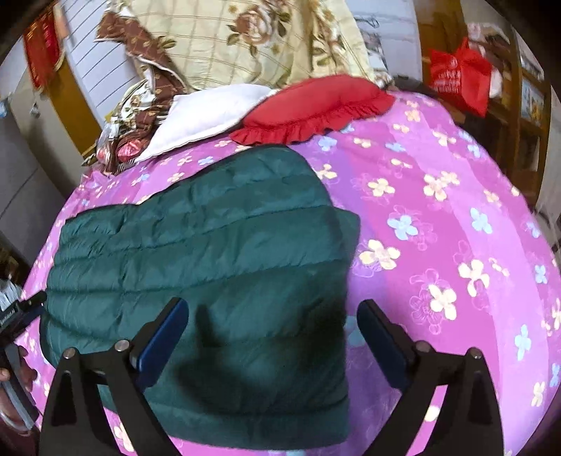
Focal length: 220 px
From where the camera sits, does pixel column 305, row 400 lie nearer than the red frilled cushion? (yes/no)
Yes.
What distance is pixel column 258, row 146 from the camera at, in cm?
22.0 centimetres.
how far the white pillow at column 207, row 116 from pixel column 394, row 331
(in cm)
60.7 centimetres.
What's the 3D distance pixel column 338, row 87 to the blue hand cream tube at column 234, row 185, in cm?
I can't tell, because I don't see any blue hand cream tube.
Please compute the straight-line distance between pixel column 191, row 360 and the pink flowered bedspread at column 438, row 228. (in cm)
28.1 centimetres.
